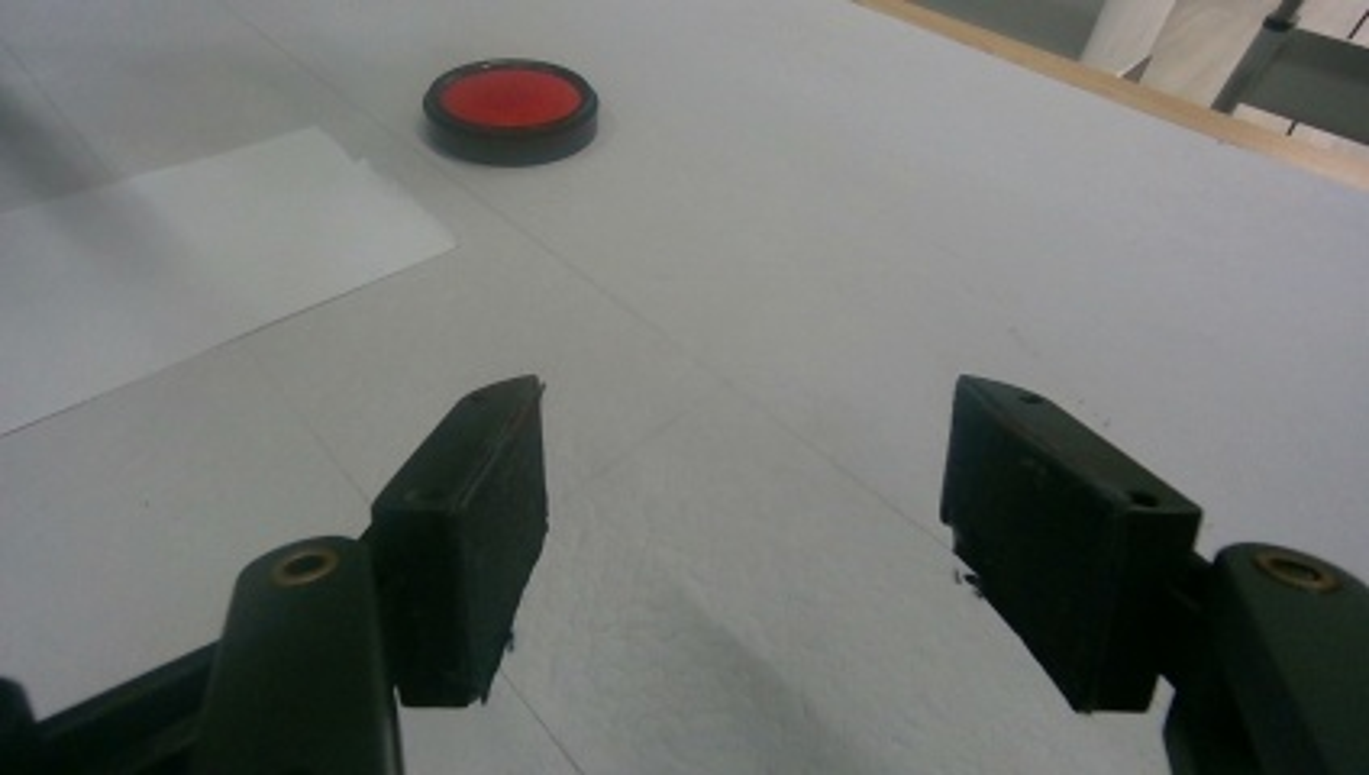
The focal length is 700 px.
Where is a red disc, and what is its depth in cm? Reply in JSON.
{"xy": [505, 98], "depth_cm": 28.1}
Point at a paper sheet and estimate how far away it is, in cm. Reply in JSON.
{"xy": [153, 266], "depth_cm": 21.2}
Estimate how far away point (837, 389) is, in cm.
19.8
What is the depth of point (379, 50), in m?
0.328
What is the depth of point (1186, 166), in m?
0.310
